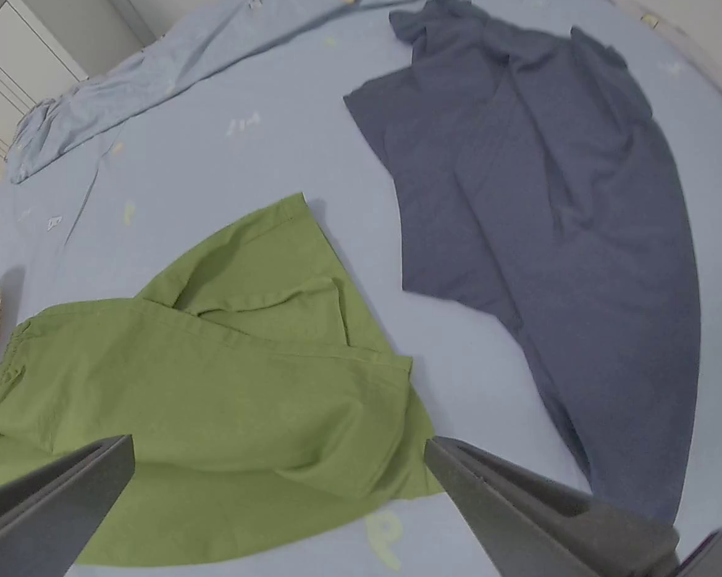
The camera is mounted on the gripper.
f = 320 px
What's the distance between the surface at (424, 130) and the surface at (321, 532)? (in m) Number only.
0.34
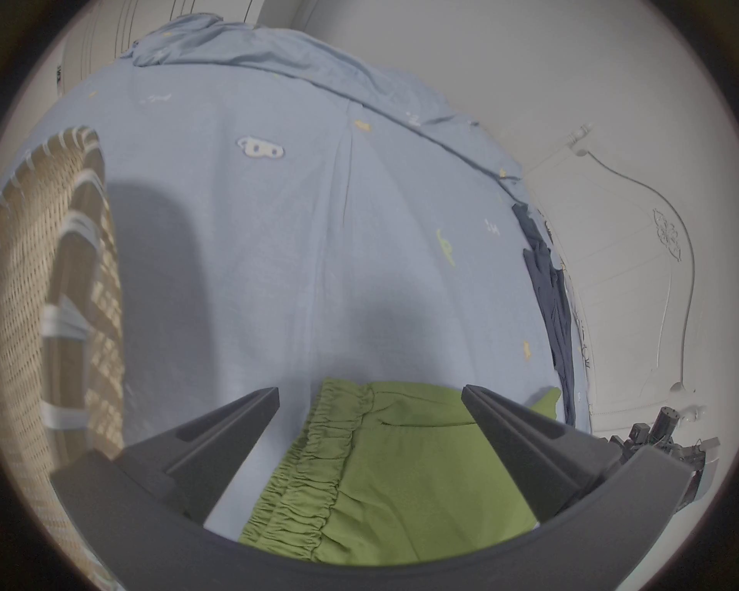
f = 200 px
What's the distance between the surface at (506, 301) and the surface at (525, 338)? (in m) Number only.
0.08
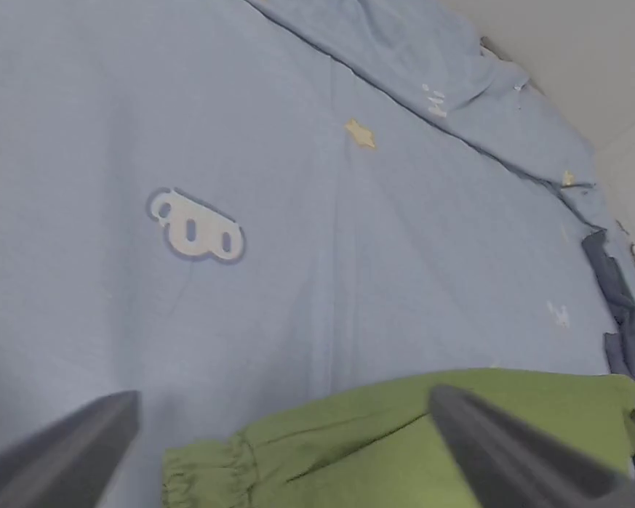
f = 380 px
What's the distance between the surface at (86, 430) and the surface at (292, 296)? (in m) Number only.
0.13
